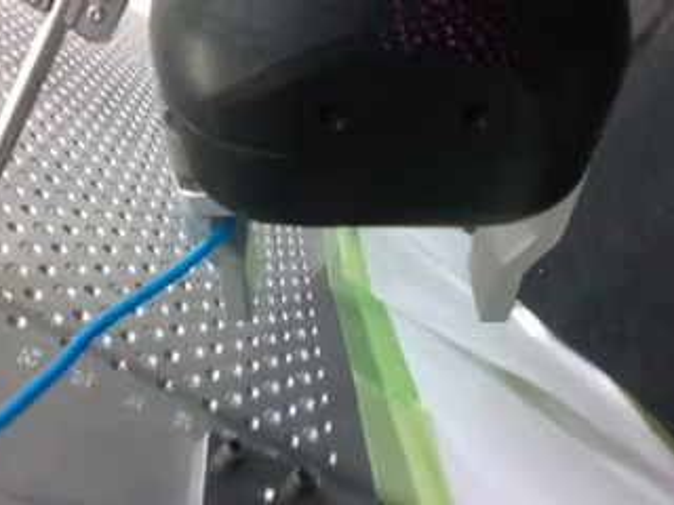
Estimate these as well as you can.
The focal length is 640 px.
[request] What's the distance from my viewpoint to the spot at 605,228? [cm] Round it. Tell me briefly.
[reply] Its depth is about 78 cm.
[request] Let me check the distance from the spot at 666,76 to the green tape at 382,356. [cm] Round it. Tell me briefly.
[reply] It comes to 60 cm.
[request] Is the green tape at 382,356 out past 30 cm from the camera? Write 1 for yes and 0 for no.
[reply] 1
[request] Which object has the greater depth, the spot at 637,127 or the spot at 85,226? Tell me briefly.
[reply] The spot at 637,127 is the farther one.
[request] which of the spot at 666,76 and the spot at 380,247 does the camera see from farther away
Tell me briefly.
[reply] The spot at 666,76 is farther.
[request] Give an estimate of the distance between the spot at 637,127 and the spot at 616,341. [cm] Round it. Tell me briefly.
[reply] Straight line: 26 cm.
